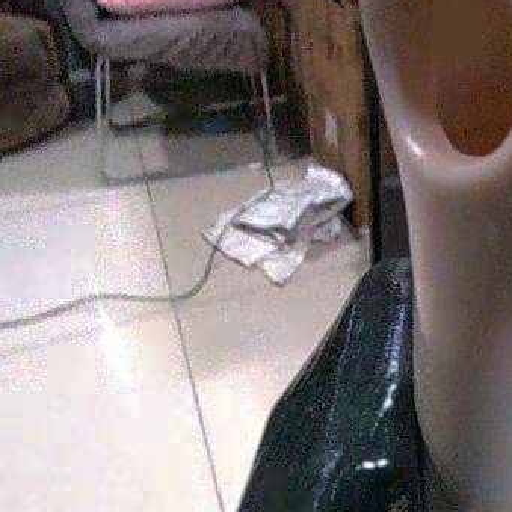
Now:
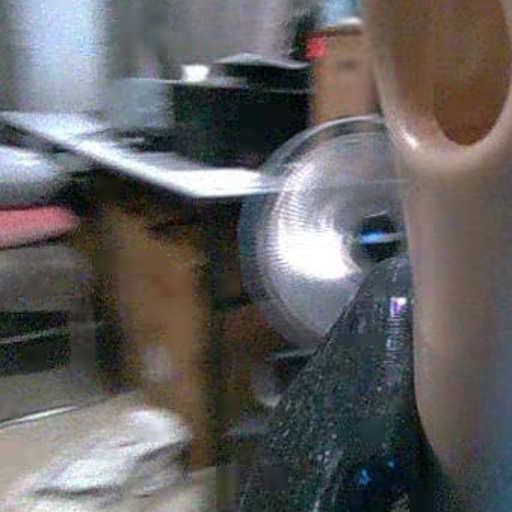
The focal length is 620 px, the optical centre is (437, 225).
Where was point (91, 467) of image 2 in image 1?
[275, 210]
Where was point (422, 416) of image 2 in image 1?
on the gripper
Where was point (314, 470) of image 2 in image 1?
on the gripper
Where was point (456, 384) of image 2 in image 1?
on the gripper
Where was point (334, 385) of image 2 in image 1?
on the gripper
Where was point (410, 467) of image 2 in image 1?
on the gripper
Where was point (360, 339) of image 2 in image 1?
on the gripper
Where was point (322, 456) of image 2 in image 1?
on the gripper
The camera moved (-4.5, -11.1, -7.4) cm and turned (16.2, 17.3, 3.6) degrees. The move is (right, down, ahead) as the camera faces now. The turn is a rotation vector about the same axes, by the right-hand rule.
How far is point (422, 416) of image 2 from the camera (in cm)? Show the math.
Match in image 1: it moves with the camera, so can't triangulate
Estimated depth ~ 6.2 cm
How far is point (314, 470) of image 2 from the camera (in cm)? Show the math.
Match in image 1: it moves with the camera, so can't triangulate
Estimated depth ~ 5.5 cm
